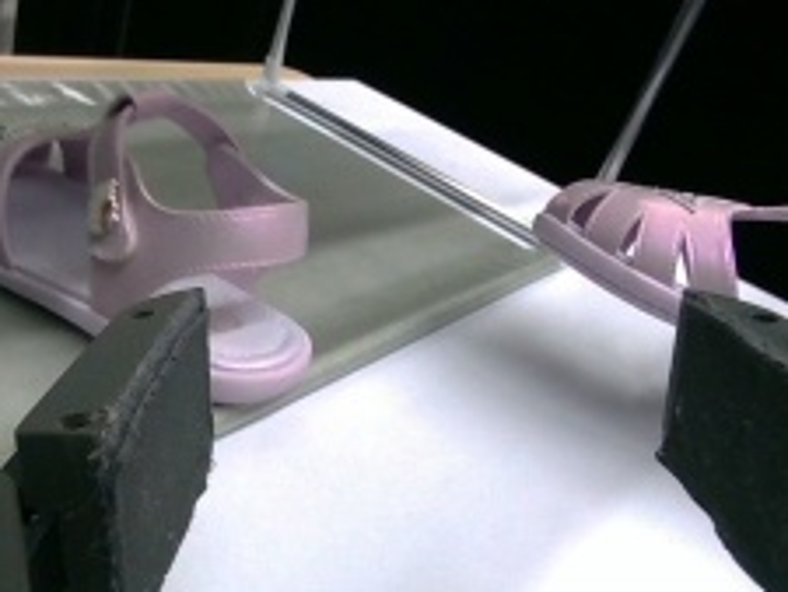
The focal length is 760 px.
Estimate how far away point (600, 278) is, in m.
0.281
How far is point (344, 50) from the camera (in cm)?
150.6
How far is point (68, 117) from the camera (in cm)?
40.4
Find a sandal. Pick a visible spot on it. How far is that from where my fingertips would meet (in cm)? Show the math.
Where the fingertips would meet: pixel (443, 334), depth ≈ 11.2 cm
Sandal: pixel (36, 208), depth ≈ 28.2 cm
Forward = object depth - fingertip depth = 28.2 - 11.2 = 17.0 cm
Right of the fingertips ≈ -13.5 cm
Down from the fingertips ≈ -3.7 cm
Distance = sqrt(forward^2 + right^2 + down^2) = sqrt(17.0^2 + (-13.5)^2 + (-3.7)^2) = 22.0 cm
